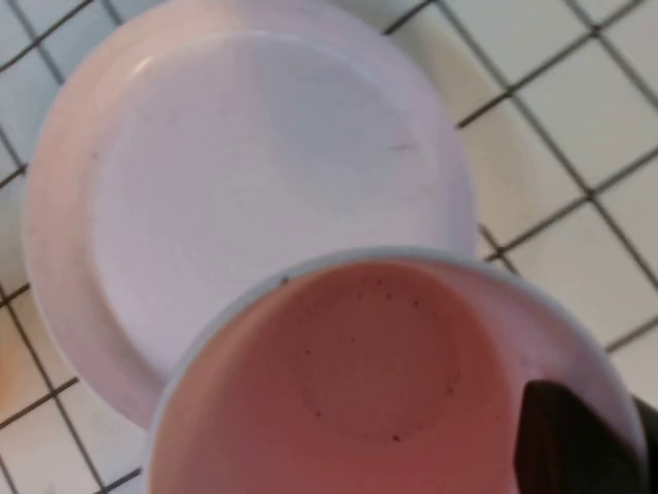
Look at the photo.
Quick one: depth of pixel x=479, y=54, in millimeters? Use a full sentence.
Pixel x=479, y=54 has a depth from the camera of 259 millimetres.

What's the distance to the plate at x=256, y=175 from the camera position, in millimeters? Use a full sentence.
The z-distance from the camera to the plate at x=256, y=175 is 270 millimetres.

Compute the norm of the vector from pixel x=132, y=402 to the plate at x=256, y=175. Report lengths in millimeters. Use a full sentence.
Taking depth into account, pixel x=132, y=402 and the plate at x=256, y=175 are 112 millimetres apart.

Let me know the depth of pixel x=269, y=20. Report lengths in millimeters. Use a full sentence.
The camera sees pixel x=269, y=20 at a depth of 268 millimetres.

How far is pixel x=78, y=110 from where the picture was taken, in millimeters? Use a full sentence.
The camera is separated from pixel x=78, y=110 by 279 millimetres.

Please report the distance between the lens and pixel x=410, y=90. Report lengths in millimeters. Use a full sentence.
In this image, the depth of pixel x=410, y=90 is roughly 254 millimetres.

